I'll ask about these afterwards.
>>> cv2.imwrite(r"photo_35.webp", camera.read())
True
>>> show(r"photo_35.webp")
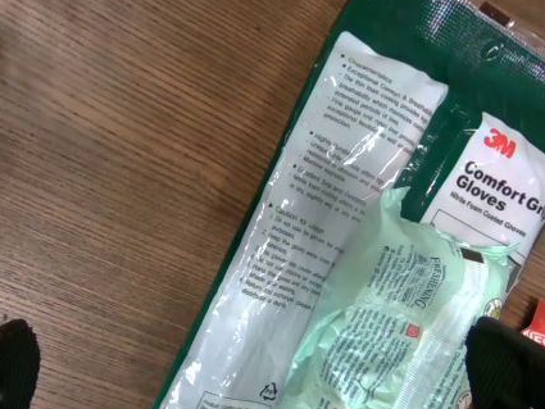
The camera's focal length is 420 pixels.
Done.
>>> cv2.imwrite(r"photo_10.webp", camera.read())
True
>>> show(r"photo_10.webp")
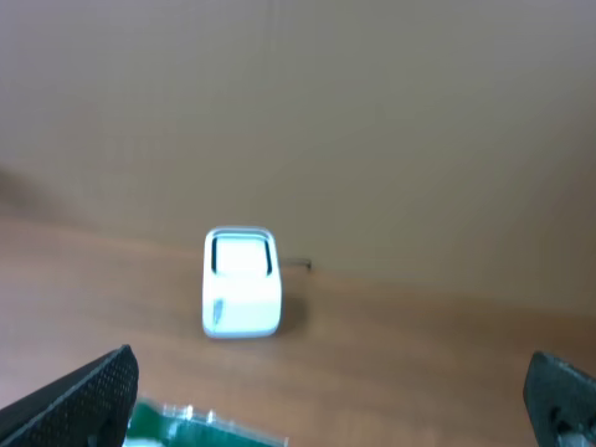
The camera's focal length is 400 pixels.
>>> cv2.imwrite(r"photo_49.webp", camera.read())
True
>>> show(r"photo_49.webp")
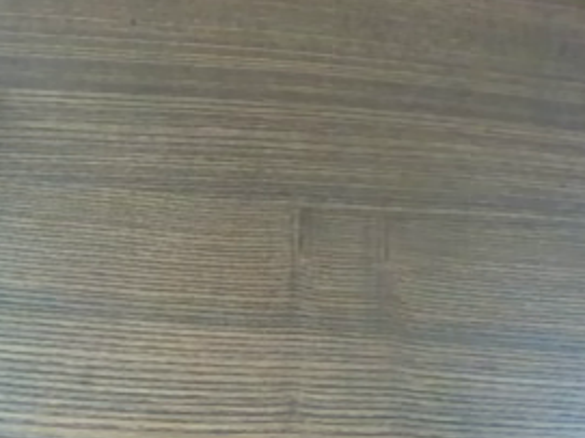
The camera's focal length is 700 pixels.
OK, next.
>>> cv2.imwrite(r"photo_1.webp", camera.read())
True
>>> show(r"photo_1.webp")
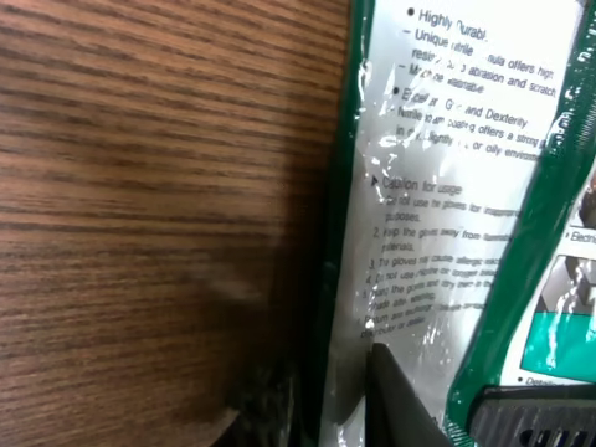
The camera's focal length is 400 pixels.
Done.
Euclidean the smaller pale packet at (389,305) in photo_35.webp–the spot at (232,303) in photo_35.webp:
7 centimeters
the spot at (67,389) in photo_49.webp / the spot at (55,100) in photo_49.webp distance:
11 centimeters
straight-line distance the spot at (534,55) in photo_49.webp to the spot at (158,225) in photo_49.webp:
19 centimeters
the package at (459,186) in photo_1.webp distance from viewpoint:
10 centimeters
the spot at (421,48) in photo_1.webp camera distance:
9 centimeters
